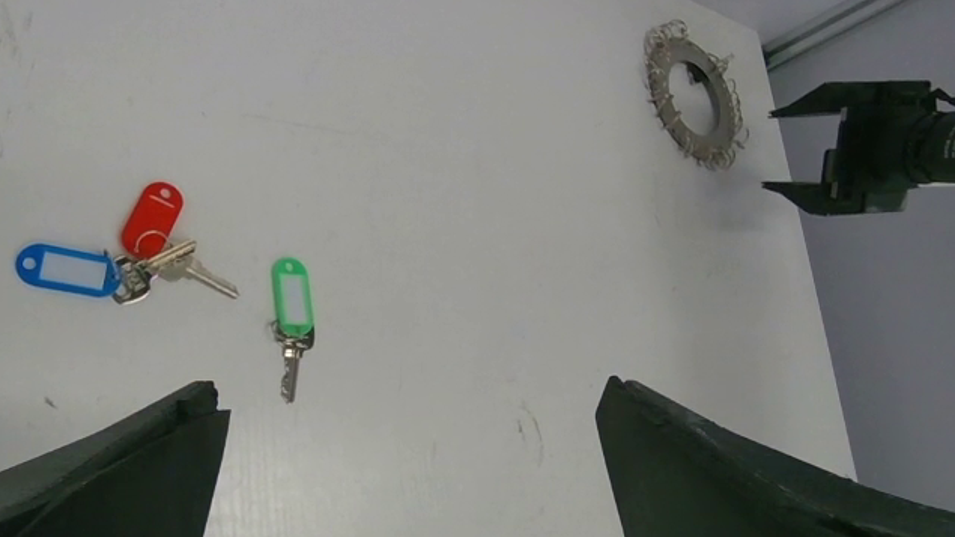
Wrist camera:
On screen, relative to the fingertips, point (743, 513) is lower.
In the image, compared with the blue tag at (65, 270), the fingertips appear lower.
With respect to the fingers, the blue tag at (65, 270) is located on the left.
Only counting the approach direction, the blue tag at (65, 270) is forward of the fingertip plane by 14.4 cm.
